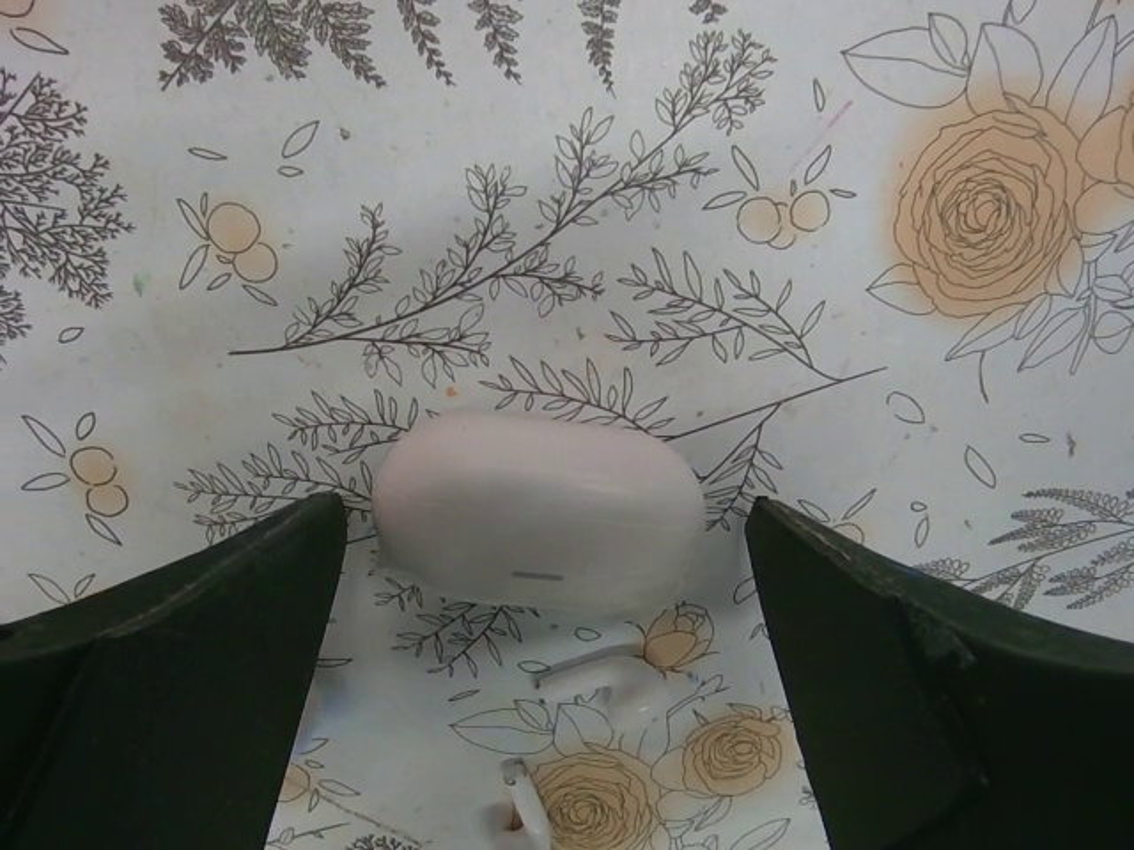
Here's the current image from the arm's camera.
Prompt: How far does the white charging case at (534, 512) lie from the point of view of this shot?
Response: About 13.0 cm from the camera.

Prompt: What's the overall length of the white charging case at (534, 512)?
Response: About 6.5 cm.

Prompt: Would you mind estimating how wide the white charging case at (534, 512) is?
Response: It's about 3.7 cm across.

